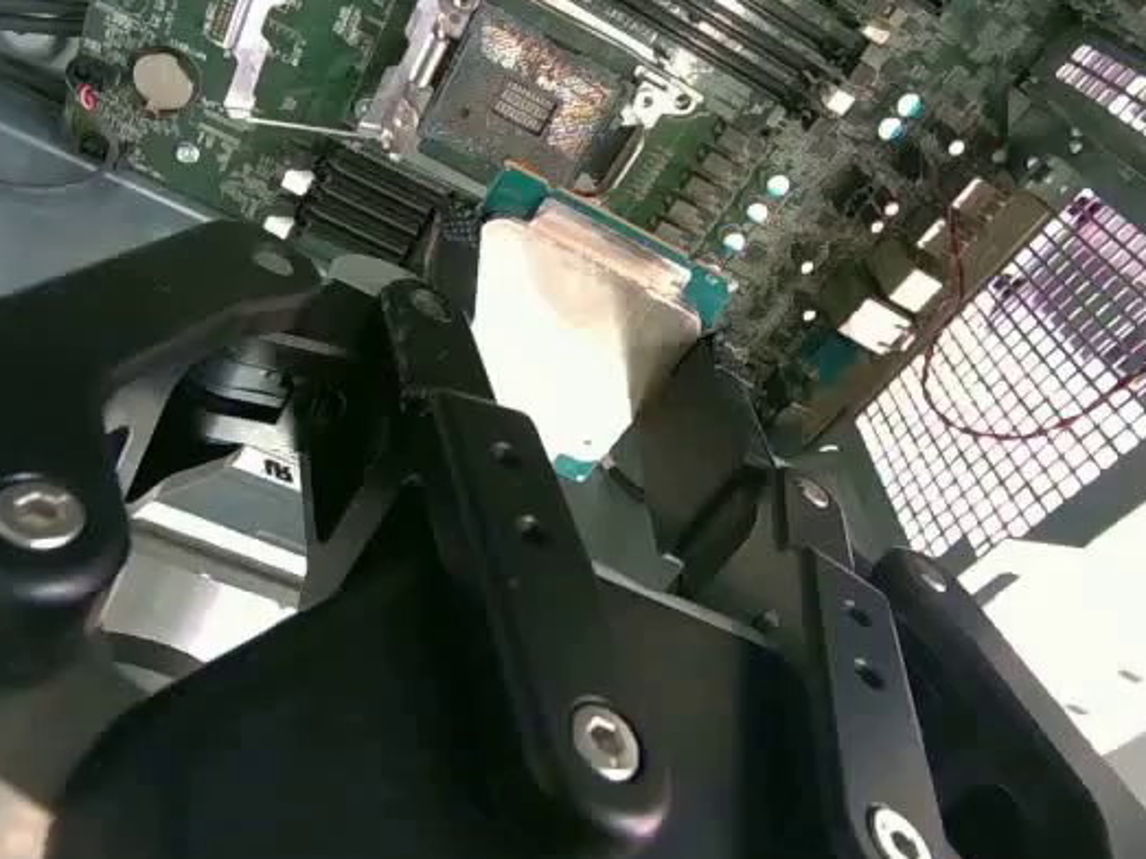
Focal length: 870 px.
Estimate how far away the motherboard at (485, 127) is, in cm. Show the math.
True size: about 33.0 cm
Endpoints: (71, 127), (1006, 127)
Size in pixels = 1006 - 71 = 935 px
Distance = focal length * true size / size in pixels = 870 * 33.0 / 935 = 30.7 cm
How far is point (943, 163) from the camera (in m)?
0.305
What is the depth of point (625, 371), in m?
0.150
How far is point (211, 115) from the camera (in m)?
0.307
